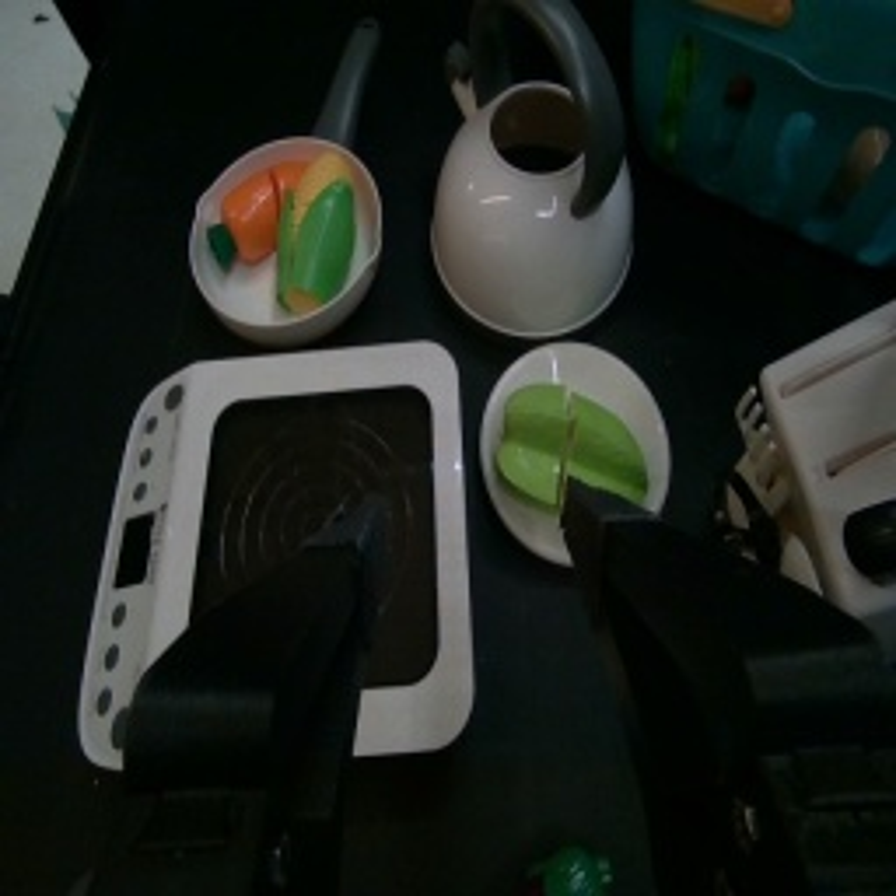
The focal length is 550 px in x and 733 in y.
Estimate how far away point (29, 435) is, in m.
0.308
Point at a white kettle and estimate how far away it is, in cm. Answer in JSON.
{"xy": [533, 194], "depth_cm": 27.5}
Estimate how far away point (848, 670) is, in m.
0.071
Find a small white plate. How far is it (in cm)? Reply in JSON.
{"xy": [589, 372], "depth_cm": 29.1}
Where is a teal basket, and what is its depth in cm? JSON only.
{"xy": [796, 124], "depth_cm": 27.1}
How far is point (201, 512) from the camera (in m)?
0.257
